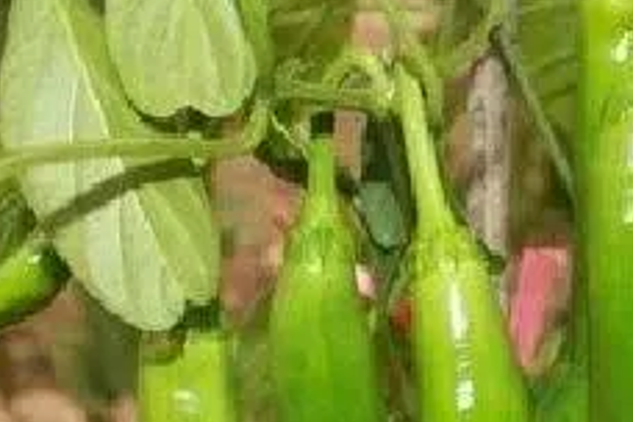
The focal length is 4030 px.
Q: Distance of the pepper stem seen at column 420, row 151 from the lens (mm)? Reply in plain English.
A: The pepper stem seen at column 420, row 151 lies at roughly 960 millimetres from the camera.
Q: Are the camera and the green leaf seen at column 93, row 106 more than 700 millimetres apart? (Y/N)
A: Y
Q: distance from camera to the point at column 606, row 384 (mm)? Reply in plain English.
A: The depth at the point at column 606, row 384 is 1022 millimetres.
Q: Give me the range from the camera to the point at column 173, row 206. [mm] Reply in plain English.
A: The distance from the camera to the point at column 173, row 206 is 925 millimetres.
